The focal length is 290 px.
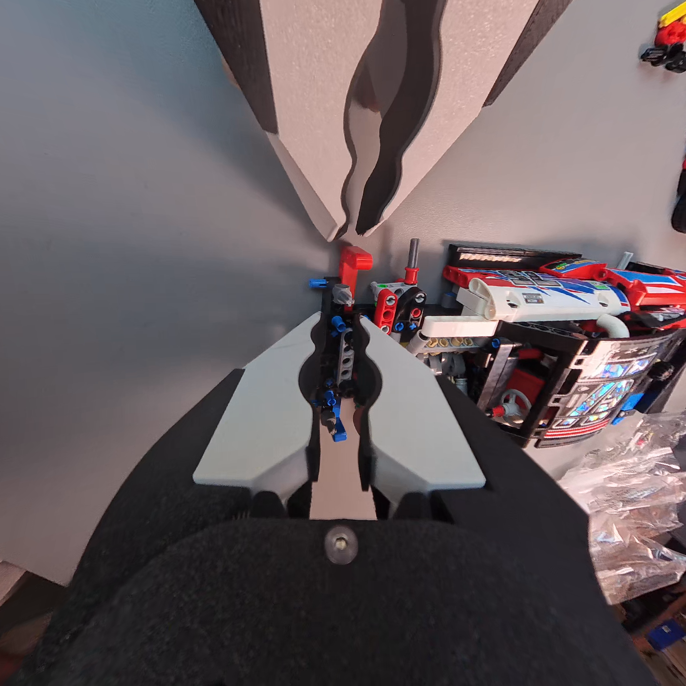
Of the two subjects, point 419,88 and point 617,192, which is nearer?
point 419,88

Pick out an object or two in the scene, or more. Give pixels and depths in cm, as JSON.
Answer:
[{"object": "beam", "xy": [352, 261], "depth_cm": 13.4}, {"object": "car", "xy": [538, 308], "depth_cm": 14.3}]

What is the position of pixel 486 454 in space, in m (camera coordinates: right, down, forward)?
(0.034, 0.027, 0.069)

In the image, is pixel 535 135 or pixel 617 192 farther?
pixel 617 192

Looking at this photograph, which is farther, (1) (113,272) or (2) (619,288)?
(2) (619,288)

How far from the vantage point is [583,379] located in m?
0.144

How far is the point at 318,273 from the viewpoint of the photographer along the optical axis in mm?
151

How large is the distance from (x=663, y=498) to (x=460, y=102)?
1.491 ft

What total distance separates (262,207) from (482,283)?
11.2 cm

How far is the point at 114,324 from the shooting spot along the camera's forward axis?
136 millimetres

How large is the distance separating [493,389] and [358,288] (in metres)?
0.093

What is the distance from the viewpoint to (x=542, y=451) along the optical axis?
0.324 m

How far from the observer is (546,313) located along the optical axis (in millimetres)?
145

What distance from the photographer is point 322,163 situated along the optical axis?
8.6cm

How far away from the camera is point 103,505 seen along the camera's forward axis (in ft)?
0.608

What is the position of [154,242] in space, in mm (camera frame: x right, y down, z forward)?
(-81, -43, 124)

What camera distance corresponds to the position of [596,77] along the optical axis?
142 millimetres

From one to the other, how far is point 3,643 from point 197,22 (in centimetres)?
206.7
